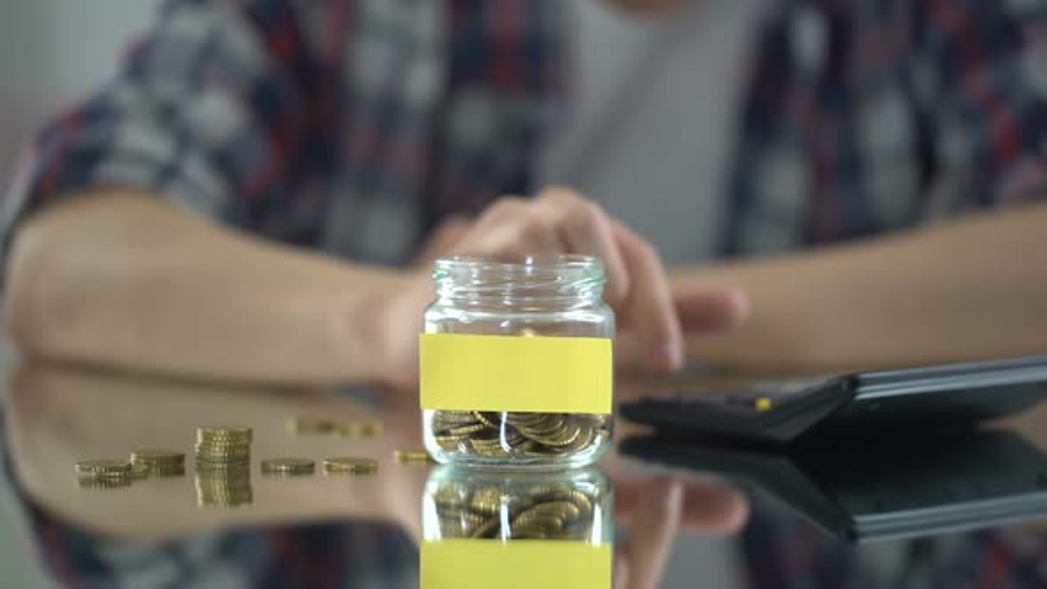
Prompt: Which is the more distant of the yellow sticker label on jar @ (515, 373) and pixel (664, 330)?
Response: Pixel (664, 330) is more distant.

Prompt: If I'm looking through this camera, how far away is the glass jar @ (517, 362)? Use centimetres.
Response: Maybe 70.4 cm.

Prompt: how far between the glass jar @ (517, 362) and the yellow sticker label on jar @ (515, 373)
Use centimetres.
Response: About 0.4 cm apart.

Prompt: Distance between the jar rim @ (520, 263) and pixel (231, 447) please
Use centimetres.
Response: 14.1 cm

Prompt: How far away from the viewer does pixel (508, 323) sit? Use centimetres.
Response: 72.6 cm.

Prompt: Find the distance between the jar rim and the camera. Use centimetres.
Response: I'd estimate 73.3 cm.

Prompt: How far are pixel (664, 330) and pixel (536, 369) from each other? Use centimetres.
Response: I get 19.9 cm.

